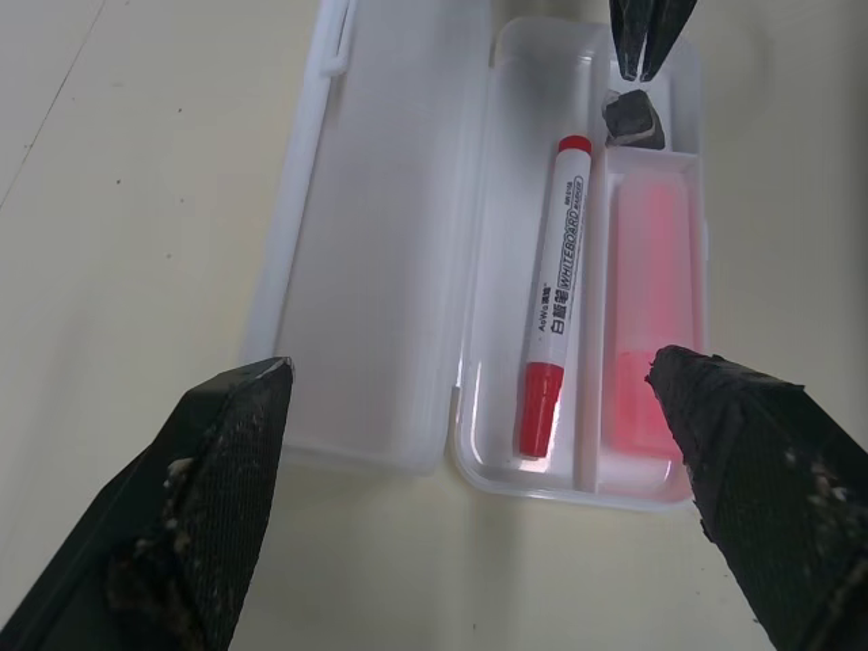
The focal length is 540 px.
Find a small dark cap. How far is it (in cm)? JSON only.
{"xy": [631, 117], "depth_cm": 21.9}
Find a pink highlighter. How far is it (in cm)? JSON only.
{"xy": [657, 312], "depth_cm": 19.7}
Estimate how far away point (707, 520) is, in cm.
8.5
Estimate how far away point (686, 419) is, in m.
0.091
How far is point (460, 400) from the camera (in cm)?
19.9
